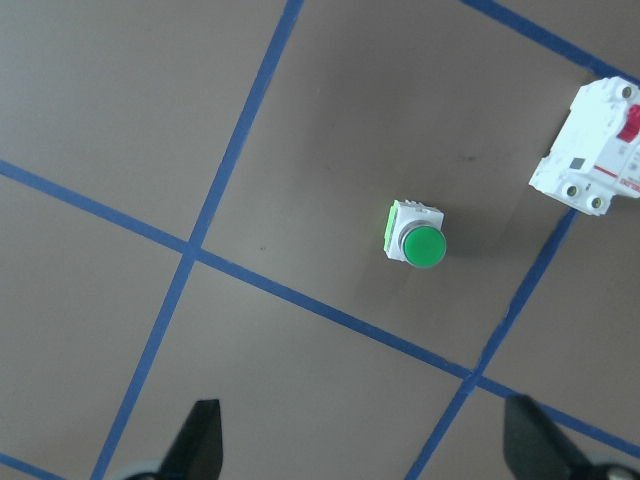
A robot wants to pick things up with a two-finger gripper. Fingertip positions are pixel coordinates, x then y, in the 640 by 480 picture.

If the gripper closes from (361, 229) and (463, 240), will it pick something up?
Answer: Yes

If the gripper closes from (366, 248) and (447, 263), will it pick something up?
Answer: Yes

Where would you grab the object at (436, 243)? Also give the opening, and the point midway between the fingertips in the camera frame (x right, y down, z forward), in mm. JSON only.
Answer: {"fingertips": [[375, 226], [451, 239]], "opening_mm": 52, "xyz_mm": [59, -3, 313]}

